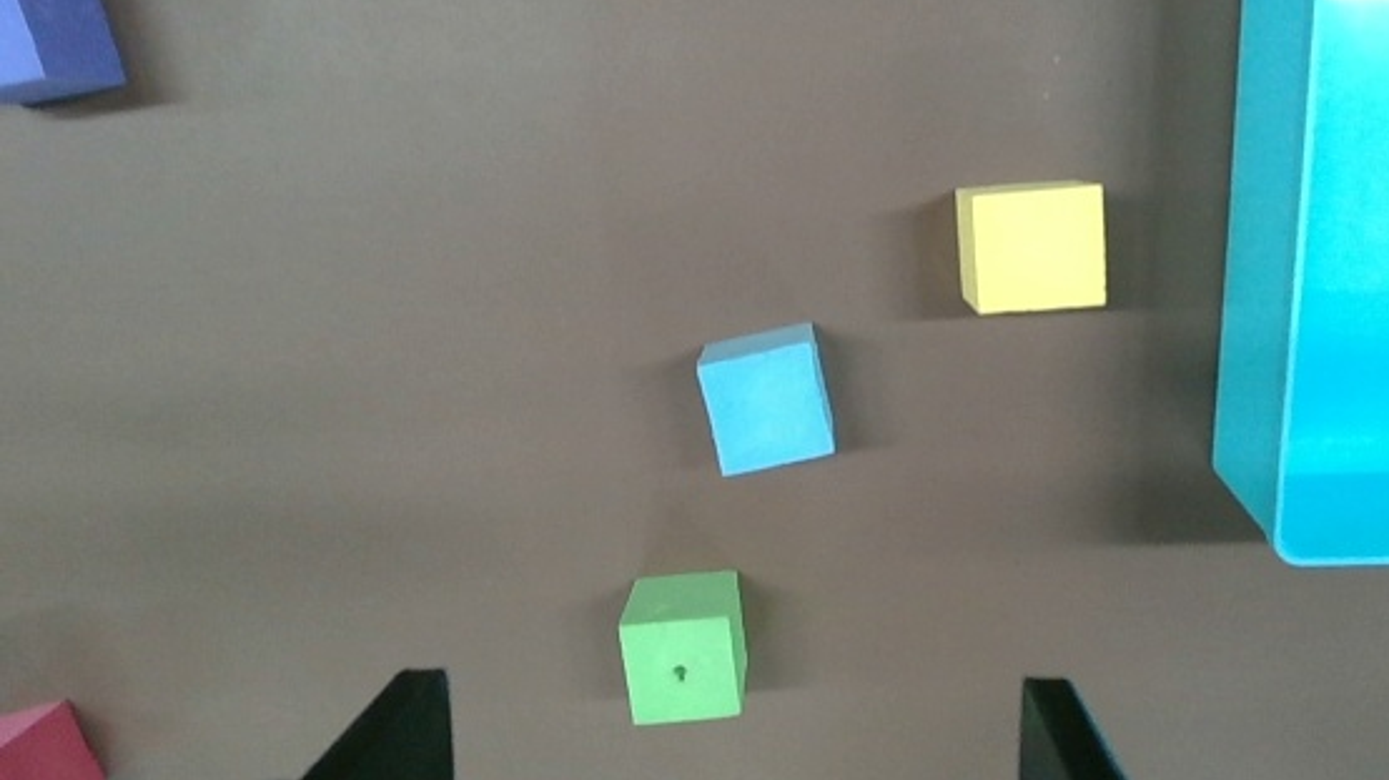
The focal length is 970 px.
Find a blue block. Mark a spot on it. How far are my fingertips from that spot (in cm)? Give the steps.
Where the fingertips would meet: pixel (744, 698), depth ≈ 16.4 cm
Blue block: pixel (765, 397), depth ≈ 49.7 cm
Forward = object depth - fingertip depth = 49.7 - 16.4 = 33.3 cm
Right of the fingertips ≈ -1.1 cm
Down from the fingertips ≈ -3.3 cm
Straight-line distance = sqrt(forward^2 + right^2 + down^2) = sqrt(33.3^2 + (-1.1)^2 + (-3.3)^2) = 33.5 cm
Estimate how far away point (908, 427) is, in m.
0.559
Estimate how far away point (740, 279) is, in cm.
54.2
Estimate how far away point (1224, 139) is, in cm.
52.4
